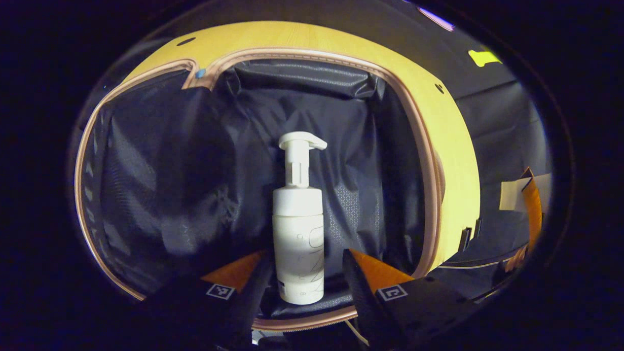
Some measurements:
[request] Roughly how far is the surface at <257, 204> from the surface at <256, 178> in the actual scene in mm?
[reply] 31 mm
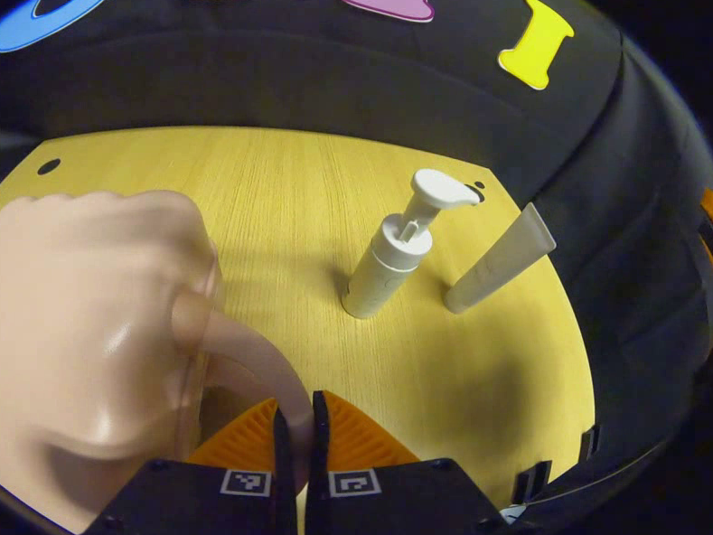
[request] Roughly how far is the surface at <431, 147> from the surface at <386, 314> in the actual scene in mm?
[reply] 438 mm
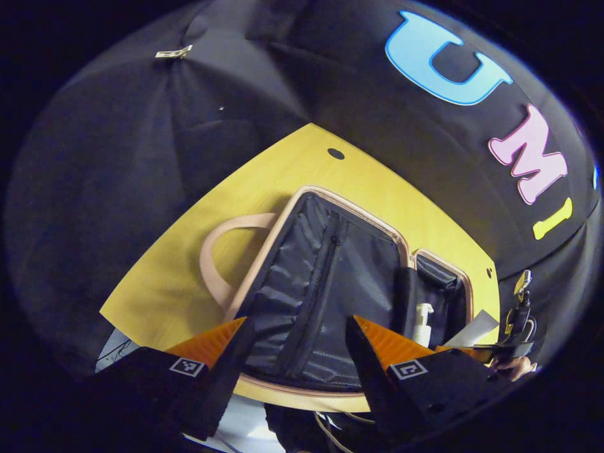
[request] Roughly how far is the surface at <309, 102> from the surface at <265, 258> in the actual scene in mm?
[reply] 578 mm
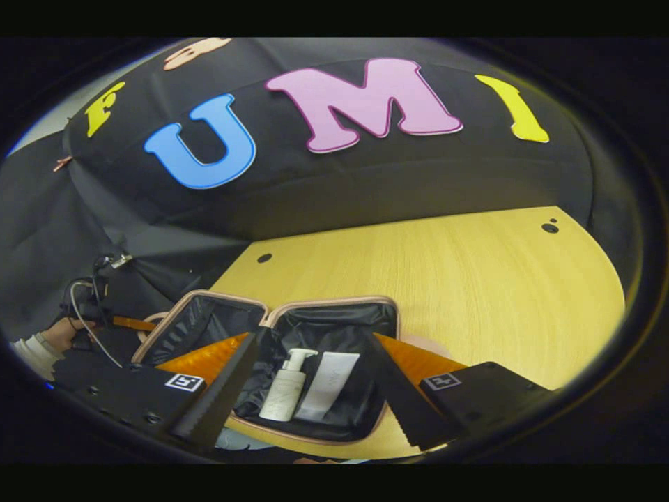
[request] Roughly how far is the surface at <166, 170> from the surface at <362, 259> in the actual scene in mm?
[reply] 654 mm
